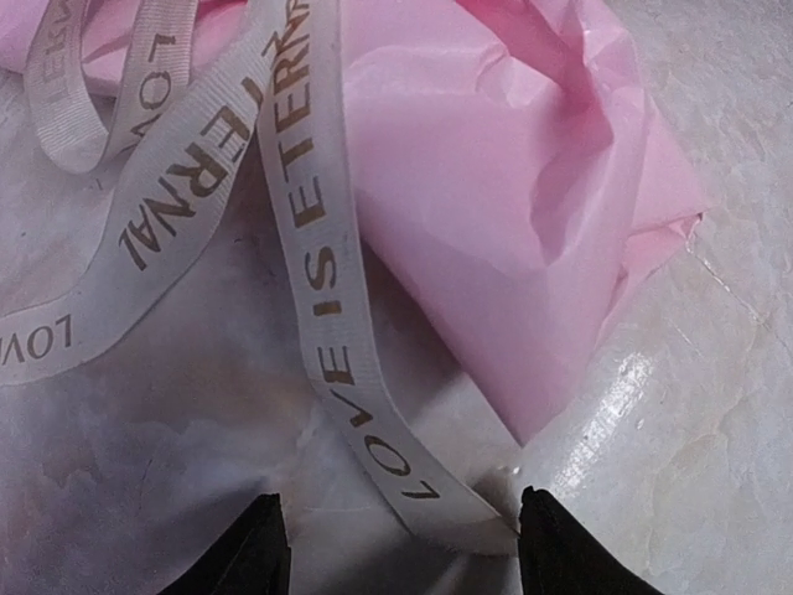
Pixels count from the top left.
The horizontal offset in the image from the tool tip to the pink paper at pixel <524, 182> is 0.020 meters to the right.
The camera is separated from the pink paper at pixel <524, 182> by 0.069 meters.
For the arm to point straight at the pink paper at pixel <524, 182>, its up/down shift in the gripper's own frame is 0.074 meters up.
